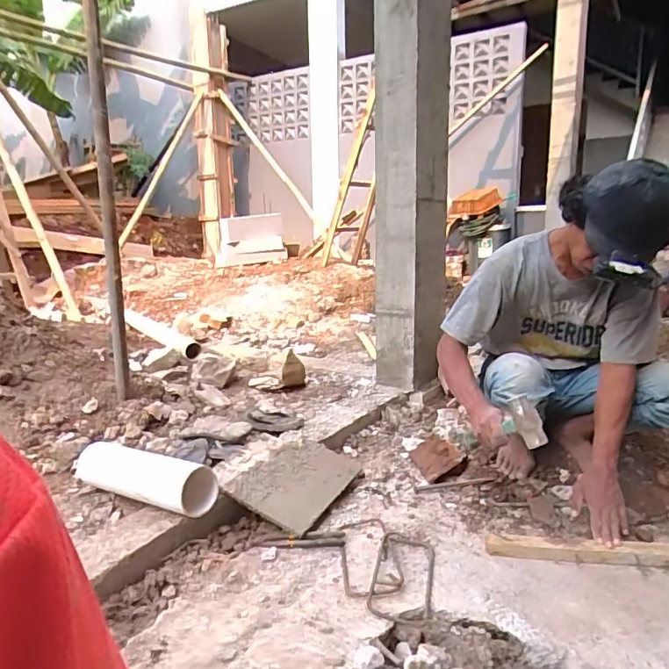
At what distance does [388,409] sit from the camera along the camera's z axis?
180.7cm

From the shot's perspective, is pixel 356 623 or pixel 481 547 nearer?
pixel 356 623

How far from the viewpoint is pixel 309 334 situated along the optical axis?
2.815 metres

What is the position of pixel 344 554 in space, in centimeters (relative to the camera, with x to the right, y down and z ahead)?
(2.2, 47.8, 109.0)

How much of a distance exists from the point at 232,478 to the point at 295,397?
715mm

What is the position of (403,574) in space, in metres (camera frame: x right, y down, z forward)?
(0.141, 0.490, 1.023)

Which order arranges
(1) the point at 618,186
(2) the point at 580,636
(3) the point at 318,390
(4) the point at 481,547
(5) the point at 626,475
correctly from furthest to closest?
(3) the point at 318,390, (5) the point at 626,475, (4) the point at 481,547, (1) the point at 618,186, (2) the point at 580,636

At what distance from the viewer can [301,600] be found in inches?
37.97

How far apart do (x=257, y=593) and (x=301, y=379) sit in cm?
108.2

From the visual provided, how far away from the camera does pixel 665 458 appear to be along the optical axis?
1.447 meters

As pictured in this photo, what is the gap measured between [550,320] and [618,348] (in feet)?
0.546

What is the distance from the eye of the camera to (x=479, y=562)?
1.050m

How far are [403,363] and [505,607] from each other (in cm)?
110.3

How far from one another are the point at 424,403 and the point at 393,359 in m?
0.209

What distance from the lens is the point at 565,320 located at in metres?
1.264

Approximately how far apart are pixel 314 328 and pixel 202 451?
1510 mm

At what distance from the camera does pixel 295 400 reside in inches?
74.71

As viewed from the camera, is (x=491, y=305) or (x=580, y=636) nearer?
(x=580, y=636)

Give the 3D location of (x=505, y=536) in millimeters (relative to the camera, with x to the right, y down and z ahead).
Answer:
(375, 444, 1100)

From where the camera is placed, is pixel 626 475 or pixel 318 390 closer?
pixel 626 475

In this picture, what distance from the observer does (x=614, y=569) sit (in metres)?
1.020

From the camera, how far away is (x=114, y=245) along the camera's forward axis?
5.869ft

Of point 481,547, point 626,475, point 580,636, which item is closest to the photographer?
point 580,636
